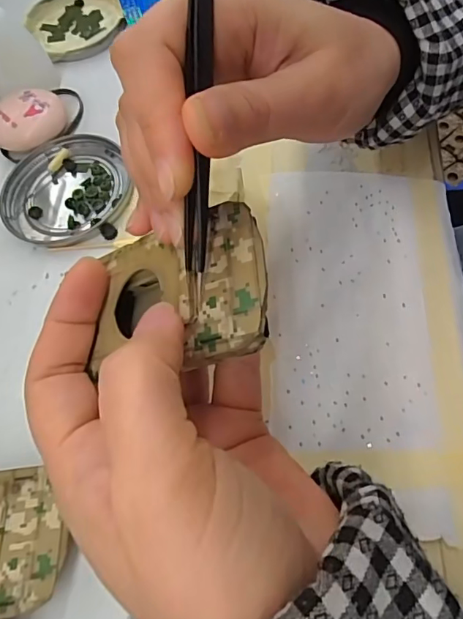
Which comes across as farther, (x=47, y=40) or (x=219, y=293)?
(x=47, y=40)

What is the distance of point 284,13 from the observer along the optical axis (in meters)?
0.14

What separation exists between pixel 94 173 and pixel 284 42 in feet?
0.64

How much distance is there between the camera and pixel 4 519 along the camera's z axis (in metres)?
0.23

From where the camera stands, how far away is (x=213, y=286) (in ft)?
0.52

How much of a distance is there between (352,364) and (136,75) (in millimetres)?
171

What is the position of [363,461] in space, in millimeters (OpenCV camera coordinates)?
(61, 66, 227)

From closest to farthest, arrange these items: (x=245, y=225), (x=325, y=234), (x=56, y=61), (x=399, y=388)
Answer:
(x=245, y=225)
(x=399, y=388)
(x=325, y=234)
(x=56, y=61)

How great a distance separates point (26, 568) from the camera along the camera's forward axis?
0.22m

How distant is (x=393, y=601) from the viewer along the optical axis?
124mm

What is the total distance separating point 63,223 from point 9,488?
14.3 cm

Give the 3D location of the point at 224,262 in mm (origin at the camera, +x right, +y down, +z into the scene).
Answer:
(-2, -16, 157)

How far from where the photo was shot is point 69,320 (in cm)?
18.0

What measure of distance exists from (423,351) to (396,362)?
0.049 feet

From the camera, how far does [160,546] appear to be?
11.9cm

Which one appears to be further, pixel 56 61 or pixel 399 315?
pixel 56 61

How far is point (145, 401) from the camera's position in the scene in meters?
0.13

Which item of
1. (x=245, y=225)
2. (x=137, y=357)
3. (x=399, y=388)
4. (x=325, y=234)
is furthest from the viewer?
(x=325, y=234)

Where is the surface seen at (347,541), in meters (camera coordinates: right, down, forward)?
(0.029, 0.055, 0.127)

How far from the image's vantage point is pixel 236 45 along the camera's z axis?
0.465 ft

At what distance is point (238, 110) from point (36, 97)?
0.787ft

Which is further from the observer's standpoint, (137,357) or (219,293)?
(219,293)

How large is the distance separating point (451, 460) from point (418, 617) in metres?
0.11
